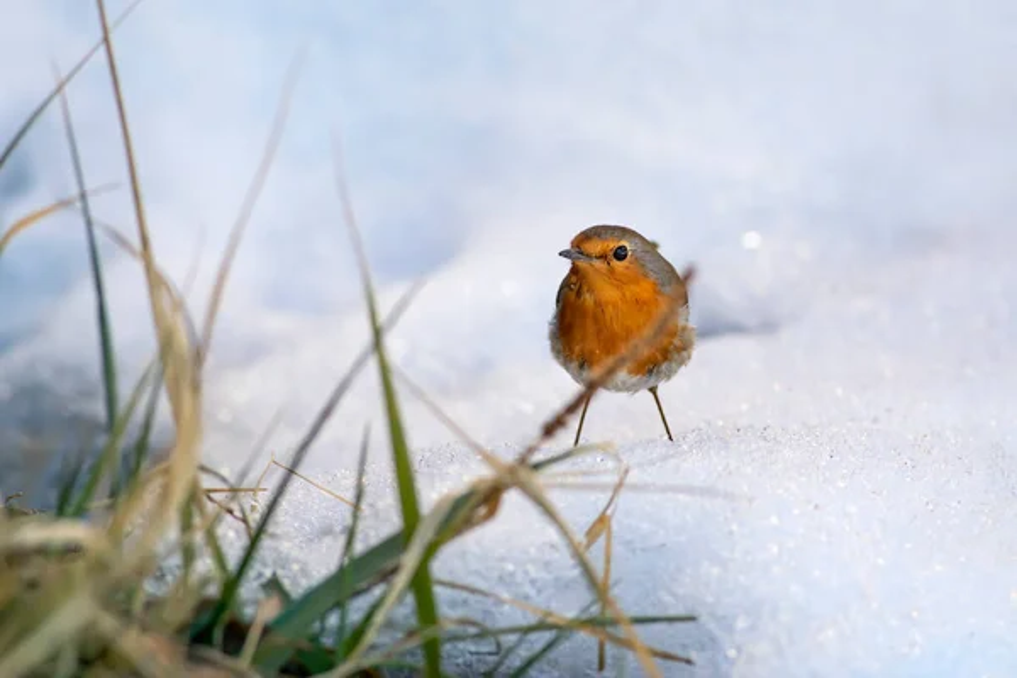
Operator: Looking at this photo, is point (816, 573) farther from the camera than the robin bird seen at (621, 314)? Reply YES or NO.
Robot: NO
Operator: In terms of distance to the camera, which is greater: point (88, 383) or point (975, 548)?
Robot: point (88, 383)
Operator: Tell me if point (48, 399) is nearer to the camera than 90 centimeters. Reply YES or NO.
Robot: NO
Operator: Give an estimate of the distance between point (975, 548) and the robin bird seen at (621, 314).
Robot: approximately 28.3 centimeters
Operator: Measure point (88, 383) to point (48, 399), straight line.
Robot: approximately 2.5 centimeters
